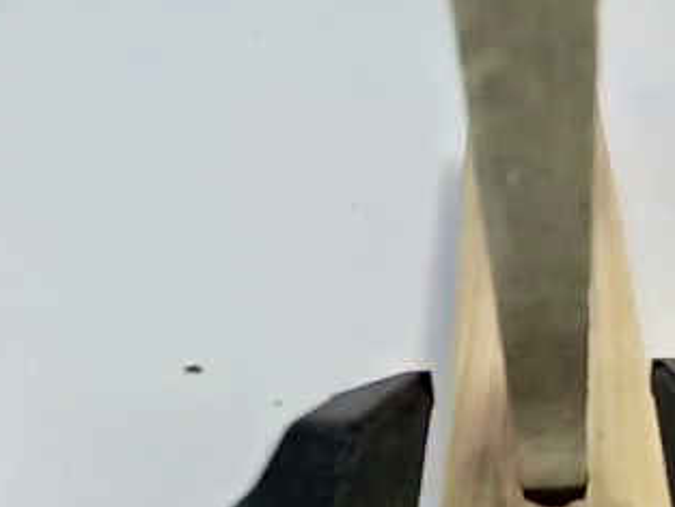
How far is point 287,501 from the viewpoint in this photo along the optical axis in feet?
0.21

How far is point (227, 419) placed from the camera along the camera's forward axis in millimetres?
157

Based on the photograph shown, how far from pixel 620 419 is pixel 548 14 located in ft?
0.25

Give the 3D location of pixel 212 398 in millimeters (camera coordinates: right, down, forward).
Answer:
(-29, 35, 162)

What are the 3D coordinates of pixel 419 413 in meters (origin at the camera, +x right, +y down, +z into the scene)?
(0.011, 0.022, 0.089)

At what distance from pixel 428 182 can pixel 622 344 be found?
4.27 inches

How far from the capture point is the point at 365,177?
0.22 metres

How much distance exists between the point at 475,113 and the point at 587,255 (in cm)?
2.0

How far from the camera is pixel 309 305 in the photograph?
0.18 m

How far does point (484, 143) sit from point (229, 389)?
0.12 meters

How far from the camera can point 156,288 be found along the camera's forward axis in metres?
0.19

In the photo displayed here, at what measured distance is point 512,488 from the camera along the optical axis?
0.10 meters

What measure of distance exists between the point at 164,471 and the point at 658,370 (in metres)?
0.11

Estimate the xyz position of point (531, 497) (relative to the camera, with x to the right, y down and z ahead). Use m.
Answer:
(0.032, 0.041, 0.102)

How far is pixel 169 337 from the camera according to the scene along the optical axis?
7.05 inches

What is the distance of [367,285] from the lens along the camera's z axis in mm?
184

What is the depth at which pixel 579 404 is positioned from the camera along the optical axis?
8.6 centimetres
